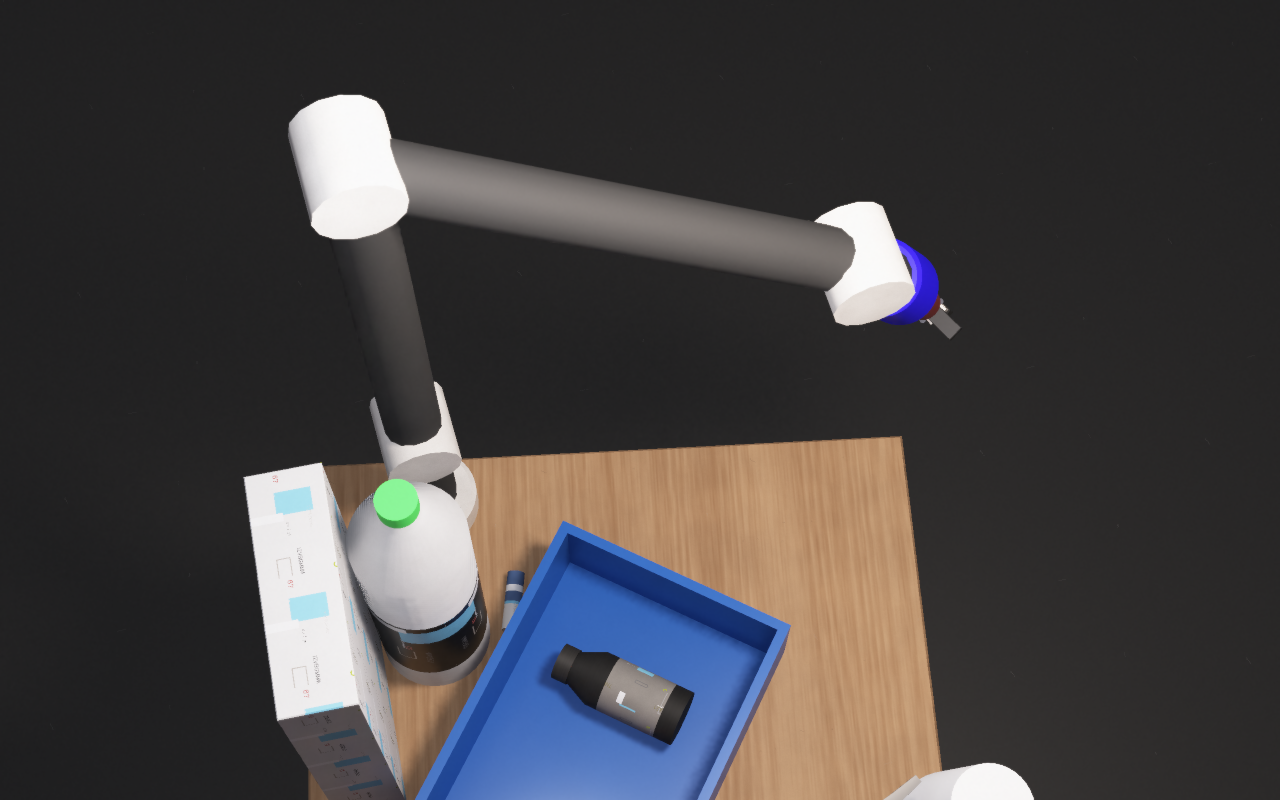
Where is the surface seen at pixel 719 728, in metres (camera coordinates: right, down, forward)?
(0.064, 0.264, 1.581)

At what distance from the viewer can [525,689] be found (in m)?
1.593

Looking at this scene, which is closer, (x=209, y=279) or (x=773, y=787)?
(x=773, y=787)

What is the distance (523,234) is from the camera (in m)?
1.196

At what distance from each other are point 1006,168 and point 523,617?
4.020 ft

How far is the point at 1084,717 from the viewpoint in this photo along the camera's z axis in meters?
2.239

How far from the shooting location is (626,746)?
5.167 feet

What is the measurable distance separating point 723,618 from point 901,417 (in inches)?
33.87

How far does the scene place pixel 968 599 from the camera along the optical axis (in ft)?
7.528

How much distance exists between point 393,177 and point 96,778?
1.300m

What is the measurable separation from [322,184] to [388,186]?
0.122 feet

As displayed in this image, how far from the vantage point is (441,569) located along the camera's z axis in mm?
1380

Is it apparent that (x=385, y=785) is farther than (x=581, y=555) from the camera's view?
No

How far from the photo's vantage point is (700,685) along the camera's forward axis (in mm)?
1595

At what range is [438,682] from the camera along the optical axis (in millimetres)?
1588

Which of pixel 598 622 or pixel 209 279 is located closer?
pixel 598 622

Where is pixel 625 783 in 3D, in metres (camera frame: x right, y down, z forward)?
(-0.012, 0.305, 1.563)

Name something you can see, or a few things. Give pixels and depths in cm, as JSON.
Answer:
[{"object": "bottle", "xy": [624, 691], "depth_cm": 154.7}, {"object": "box", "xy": [321, 638], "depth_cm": 129.3}]
